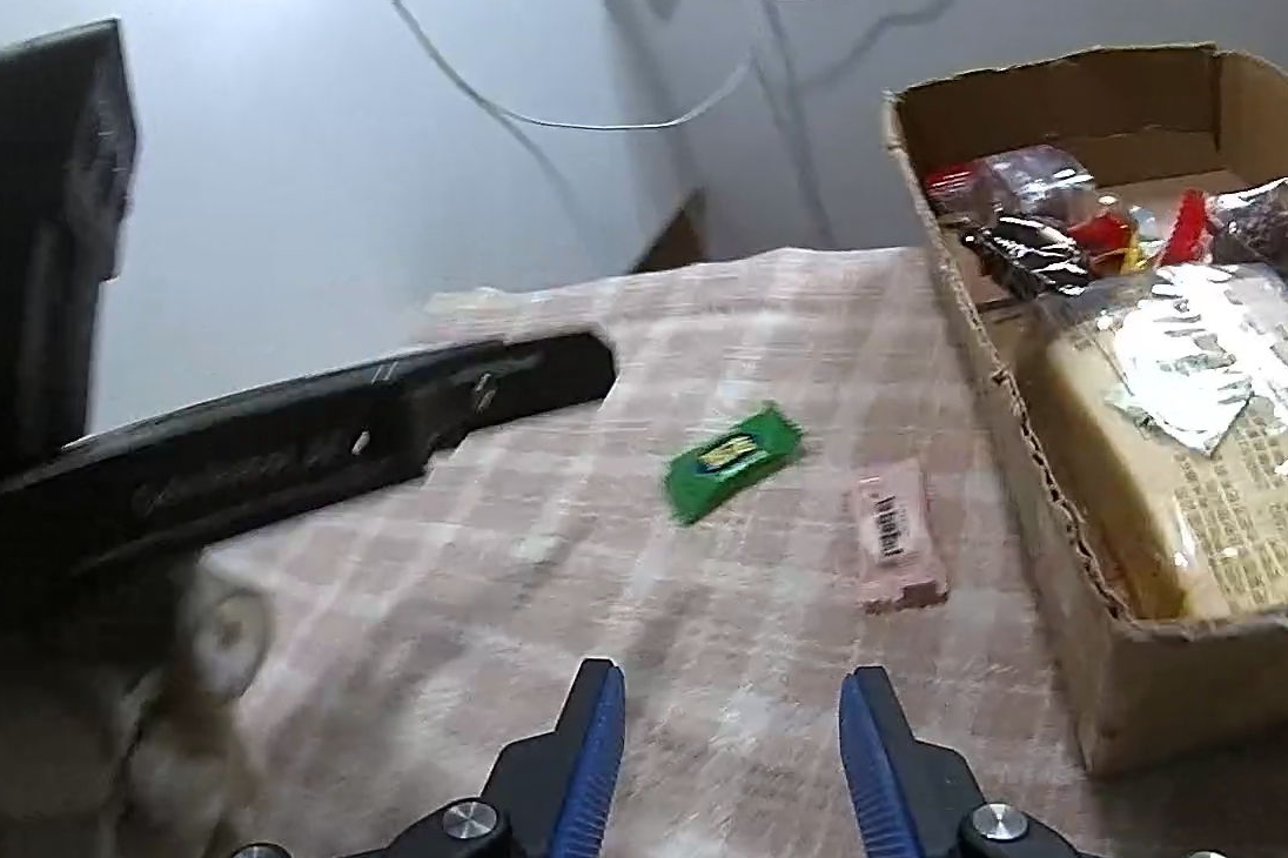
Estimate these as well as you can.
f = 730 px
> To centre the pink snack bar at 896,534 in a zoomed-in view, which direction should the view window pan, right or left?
Right.
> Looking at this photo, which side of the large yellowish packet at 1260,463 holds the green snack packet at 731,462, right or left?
Left.
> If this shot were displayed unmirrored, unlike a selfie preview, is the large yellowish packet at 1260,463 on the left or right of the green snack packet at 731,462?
Right.
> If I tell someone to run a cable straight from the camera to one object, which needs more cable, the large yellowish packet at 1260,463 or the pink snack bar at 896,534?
The pink snack bar.
